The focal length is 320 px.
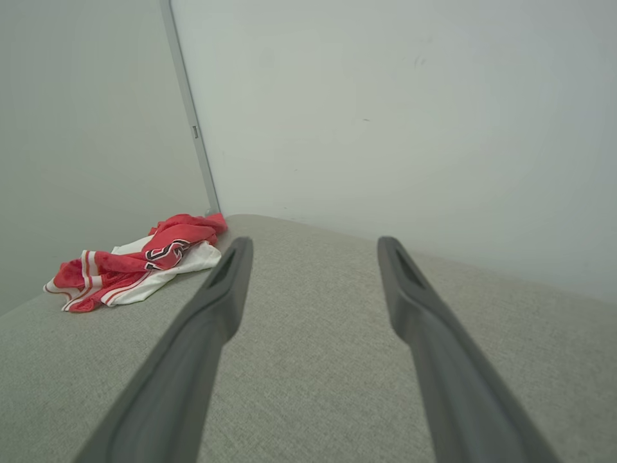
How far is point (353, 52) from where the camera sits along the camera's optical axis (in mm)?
579

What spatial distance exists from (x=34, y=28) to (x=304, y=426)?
2.998 feet

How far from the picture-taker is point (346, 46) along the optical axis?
58.3cm

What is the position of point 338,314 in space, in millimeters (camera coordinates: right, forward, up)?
(31, 325, -86)

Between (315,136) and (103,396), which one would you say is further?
(315,136)

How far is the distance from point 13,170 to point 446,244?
927 millimetres

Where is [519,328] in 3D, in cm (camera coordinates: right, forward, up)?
(19.5, 28.1, -9.0)

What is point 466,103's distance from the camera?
1.601ft

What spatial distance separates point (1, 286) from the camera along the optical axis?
69.2 centimetres

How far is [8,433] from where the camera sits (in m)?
0.26

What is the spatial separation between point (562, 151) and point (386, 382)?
1.390ft

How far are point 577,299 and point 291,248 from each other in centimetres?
35.7

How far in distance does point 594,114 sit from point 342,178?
1.419 feet

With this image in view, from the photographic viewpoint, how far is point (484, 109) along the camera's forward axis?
474mm

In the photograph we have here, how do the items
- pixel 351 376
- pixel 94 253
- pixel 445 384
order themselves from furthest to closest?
pixel 94 253 > pixel 351 376 > pixel 445 384

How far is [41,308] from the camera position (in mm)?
424

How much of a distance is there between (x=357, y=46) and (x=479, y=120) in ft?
0.85

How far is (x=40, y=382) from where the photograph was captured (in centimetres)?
30.0

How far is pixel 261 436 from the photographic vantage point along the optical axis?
0.22 meters

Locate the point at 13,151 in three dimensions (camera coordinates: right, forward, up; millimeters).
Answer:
(-639, 656, 173)

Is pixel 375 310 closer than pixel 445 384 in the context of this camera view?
No

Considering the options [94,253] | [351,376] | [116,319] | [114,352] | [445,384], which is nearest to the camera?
[445,384]
